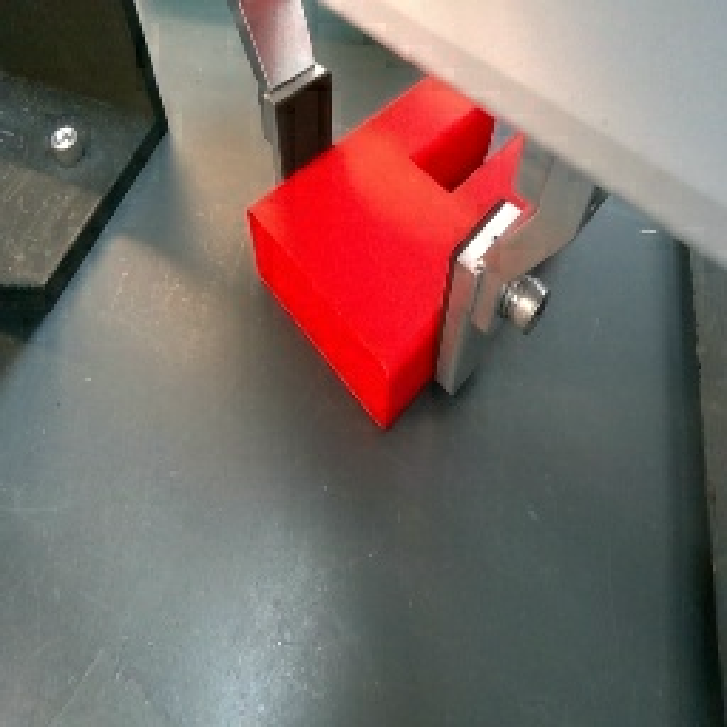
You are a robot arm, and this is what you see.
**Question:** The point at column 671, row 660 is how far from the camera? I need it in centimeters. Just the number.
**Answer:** 11.0

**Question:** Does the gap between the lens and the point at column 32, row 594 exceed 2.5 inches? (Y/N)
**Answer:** Y.

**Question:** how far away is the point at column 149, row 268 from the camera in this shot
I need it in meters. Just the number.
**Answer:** 0.156

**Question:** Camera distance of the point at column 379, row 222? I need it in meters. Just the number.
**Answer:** 0.142

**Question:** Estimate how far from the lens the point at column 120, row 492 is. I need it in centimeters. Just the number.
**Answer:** 12.3

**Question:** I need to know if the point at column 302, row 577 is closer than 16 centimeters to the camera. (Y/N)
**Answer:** Y.

